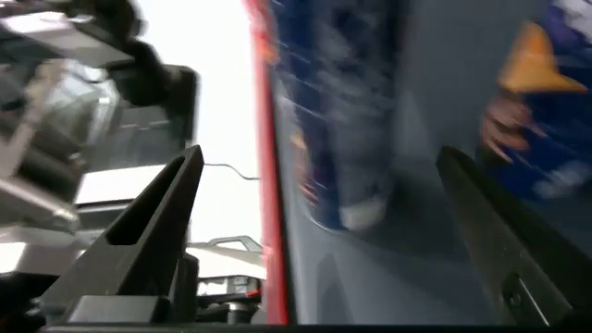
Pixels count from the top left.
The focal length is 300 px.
If you stretched a string from the spot at 46,53 straight to the spot at 105,296, how long would it be?
509 mm
camera to the spot at 372,18 distance pls
91 mm
Looking at this photo, what's the depth of the spot at 211,288?
980 mm
Give the depth of the spot at 557,166 relative to the camera.
165 mm
What's the z-distance of the spot at 502,252 from the camera?
83 mm
What's the distance between the spot at 544,161 and the spot at 557,166?
7 mm
Is the spot at 544,161 out past 400 mm from the camera? (Y/N)
N
